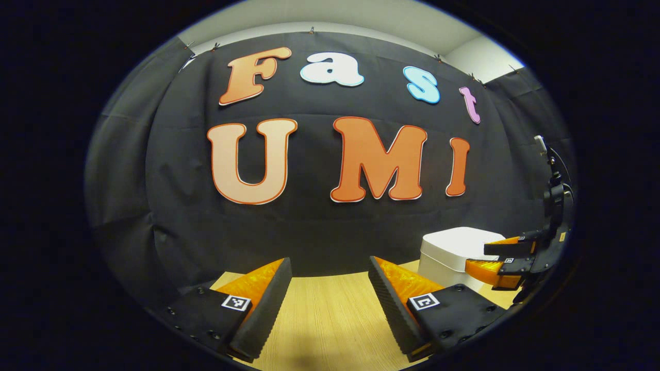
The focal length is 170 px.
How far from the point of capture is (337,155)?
1.689 ft

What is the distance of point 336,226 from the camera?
0.554 m

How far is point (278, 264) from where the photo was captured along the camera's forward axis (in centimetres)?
12.9

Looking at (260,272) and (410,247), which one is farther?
(410,247)

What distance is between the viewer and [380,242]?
0.590m

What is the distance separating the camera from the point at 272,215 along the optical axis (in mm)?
516

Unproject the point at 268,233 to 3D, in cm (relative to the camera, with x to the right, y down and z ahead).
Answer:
(-20.8, 17.2, 52.0)

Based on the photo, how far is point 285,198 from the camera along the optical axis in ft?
1.686

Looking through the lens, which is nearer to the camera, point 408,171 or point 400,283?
point 400,283

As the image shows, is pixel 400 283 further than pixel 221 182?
No

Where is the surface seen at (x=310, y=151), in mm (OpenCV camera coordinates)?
(-58, -135, 505)

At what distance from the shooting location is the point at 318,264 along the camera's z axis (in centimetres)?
56.5

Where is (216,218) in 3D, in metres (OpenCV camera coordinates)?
(-0.405, 0.119, 0.484)

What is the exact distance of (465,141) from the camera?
0.577m

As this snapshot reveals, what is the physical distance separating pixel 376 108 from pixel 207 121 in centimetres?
60.9

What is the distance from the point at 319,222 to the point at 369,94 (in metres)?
0.544

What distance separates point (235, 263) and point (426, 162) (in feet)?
2.876

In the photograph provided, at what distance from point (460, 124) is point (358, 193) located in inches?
26.89

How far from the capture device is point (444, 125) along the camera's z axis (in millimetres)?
551

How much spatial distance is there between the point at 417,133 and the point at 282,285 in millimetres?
656

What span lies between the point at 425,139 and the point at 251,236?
0.768m
